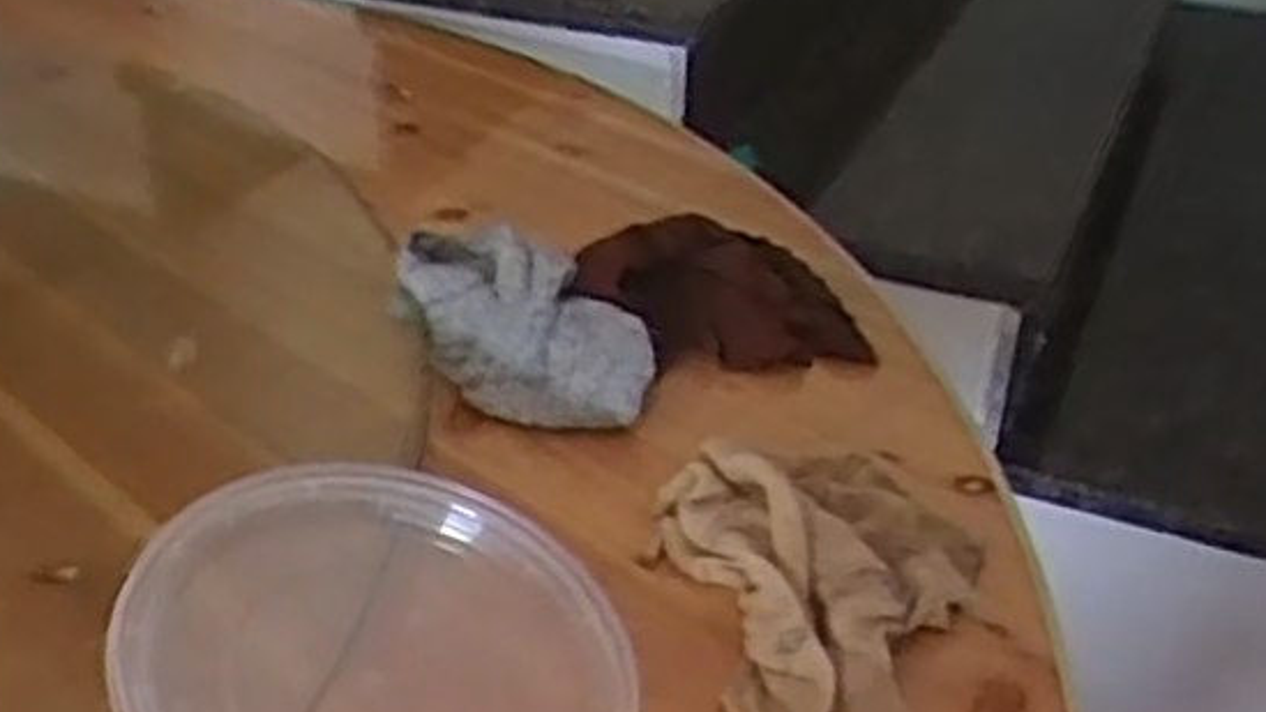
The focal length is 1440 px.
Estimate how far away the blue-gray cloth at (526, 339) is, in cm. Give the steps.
Opposite edges: (397, 260), (655, 380)
True size ~ 13.3 cm
Size in pixels = sqrt((655 - 397)**2 + (380 - 260)**2) = 285 px
Depth = focal length * true size / size in pixels = 1440 * 13.3 / 285 = 67.2 cm
